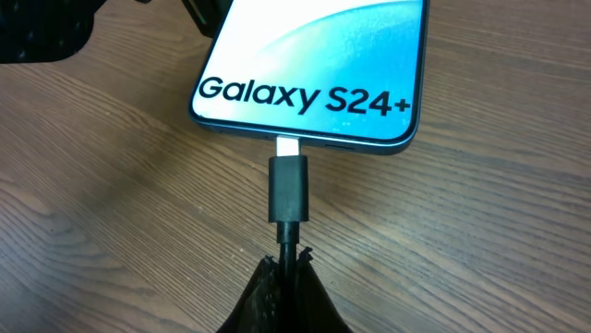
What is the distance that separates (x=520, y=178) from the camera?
0.26m

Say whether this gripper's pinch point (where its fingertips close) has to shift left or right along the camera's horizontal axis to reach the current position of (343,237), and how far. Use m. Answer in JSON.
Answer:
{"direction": "right", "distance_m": 0.047}

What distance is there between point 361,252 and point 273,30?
0.22 metres

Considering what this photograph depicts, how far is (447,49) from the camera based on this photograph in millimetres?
324

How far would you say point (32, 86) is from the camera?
0.46 metres

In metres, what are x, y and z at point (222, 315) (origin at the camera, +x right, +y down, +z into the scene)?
(-0.067, 0.142, 0.282)

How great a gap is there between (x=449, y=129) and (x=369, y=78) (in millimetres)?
237

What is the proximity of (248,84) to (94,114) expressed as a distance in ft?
1.33

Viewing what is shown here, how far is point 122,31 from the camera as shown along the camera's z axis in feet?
1.50

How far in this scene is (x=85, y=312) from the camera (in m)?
0.32

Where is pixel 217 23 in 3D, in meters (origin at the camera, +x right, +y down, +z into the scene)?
(-0.043, -0.081, 0.172)

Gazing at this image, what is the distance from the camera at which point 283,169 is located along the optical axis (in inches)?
3.68

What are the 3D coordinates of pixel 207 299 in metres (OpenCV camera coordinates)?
(-0.083, 0.130, 0.291)

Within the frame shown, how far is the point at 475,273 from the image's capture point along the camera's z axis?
0.25 m

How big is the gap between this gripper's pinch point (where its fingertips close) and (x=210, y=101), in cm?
6.3

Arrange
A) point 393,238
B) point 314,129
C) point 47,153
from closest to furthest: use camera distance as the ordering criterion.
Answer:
point 314,129
point 393,238
point 47,153

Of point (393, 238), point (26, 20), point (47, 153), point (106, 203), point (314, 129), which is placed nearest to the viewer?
point (314, 129)

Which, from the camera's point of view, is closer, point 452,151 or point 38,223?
point 452,151

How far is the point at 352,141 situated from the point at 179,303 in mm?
284

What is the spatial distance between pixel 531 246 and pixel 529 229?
0.045 ft

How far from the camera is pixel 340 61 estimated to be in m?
0.10

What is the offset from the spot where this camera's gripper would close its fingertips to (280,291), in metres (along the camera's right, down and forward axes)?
(-0.003, -0.005, -0.023)

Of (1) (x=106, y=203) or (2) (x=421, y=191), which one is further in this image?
(1) (x=106, y=203)

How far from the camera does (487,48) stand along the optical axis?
1.029ft

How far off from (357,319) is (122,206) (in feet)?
0.93

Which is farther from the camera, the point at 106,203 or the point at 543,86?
the point at 106,203

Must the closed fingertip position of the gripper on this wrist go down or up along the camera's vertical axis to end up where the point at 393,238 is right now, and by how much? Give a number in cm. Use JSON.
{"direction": "down", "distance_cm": 3.1}
